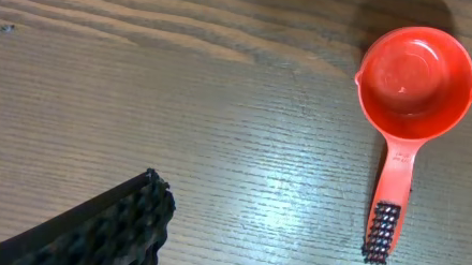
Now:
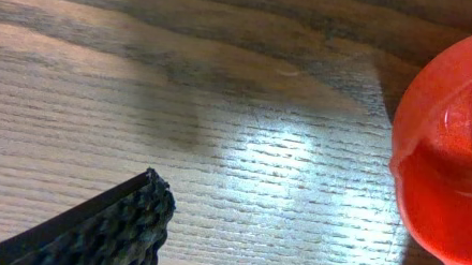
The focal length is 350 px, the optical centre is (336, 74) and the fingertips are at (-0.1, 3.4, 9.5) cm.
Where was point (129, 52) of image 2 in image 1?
[238, 47]
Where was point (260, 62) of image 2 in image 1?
[298, 52]
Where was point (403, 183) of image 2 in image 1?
[360, 88]
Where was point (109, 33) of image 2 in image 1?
[230, 39]
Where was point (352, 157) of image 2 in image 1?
[342, 102]
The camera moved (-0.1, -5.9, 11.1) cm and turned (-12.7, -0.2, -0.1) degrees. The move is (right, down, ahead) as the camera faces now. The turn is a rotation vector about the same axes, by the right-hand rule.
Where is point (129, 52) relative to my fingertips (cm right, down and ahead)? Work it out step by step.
In image 1: (238, 47)
Lens distortion: small
Corrected for the turn = (238, 47) rotated by (12.7, 0.2, 0.1) degrees = (235, -34)
Parallax in x = 235 - 129 = 106 px
Pixels from centre = 235 - 336 = -101 px
Depth = (focal length × move right - pixels from centre × move ahead) / parallax = (350 × (-0.1) - (-101) × 11.1) / 106 = (-35 - (-1121.1)) / 106 = 1086.1 / 106 = 10.2 cm
Right of the camera = (x - centre x) × depth / focal length = (129 - 336) × 10.2 / 350 = -6.0 cm
Down from the camera = (y - centre y) × depth / focal length = (52 - 74) × 10.2 / 350 = -0.6 cm
From the fingertips = (right, down, depth) - fingertips = (-6.0, -0.6, 10.2) - (-0.1, 3.4, 9.5) = (-5.9, -4.0, 0.7) cm
Would the fingertips close on that exact spot? no
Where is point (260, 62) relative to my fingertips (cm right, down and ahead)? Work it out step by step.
In image 1: (298, 52)
Lens distortion: small
Corrected for the turn = (298, 52) rotated by (12.7, 0.2, 0.1) degrees = (298, -28)
Parallax in y = -28 - 62 = -90 px
Pixels from centre = -28 - 74 = -102 px
Depth = (focal length × move down - pixels from centre × move ahead) / parallax = (350 × (-5.9) - (-102) × 11.1) / (-90) = (-2065 - (-1132.2)) / (-90) = -932.8 / (-90) = 10.4 cm
Right of the camera = (x - centre x) × depth / focal length = (260 - 336) × 10.4 / 350 = -2.3 cm
Down from the camera = (y - centre y) × depth / focal length = (62 - 74) × 10.4 / 350 = -0.4 cm
From the fingertips = (right, down, depth) - fingertips = (-2.3, -0.4, 10.4) - (-0.1, 3.4, 9.5) = (-2.2, -3.8, 0.9) cm
Would the fingertips close on that exact spot? no
